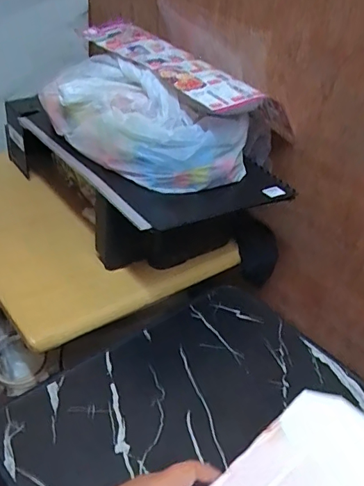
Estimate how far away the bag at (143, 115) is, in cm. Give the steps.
Edges: (47, 84), (246, 173)
Physical span ≈ 29.7 cm
Span in the image = √((246 − 47)² + (173 − 84)²) = 218 px
Focal length ≈ 460 px
Depth = focal length × physical span / span in the image = 460 × 29.7 / 218 = 62.7 cm
